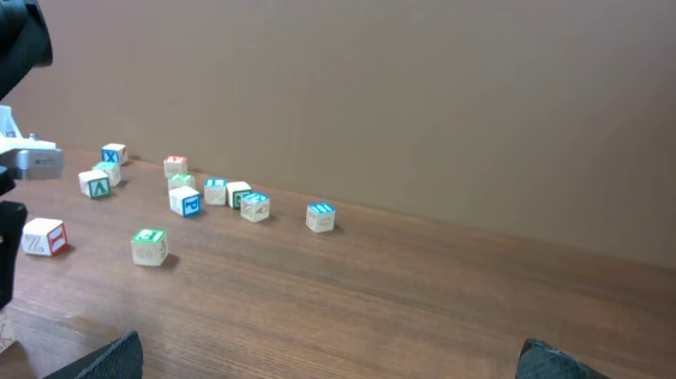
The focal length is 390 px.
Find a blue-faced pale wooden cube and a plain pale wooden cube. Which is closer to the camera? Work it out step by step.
Blue-faced pale wooden cube: at (183, 196), depth ≈ 54.2 cm
Plain pale wooden cube: at (43, 233), depth ≈ 41.7 cm
Compare the depths: 41.7 < 54.2
Closer: plain pale wooden cube
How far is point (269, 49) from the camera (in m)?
0.585
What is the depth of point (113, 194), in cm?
58.5
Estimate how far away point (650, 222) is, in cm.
54.7
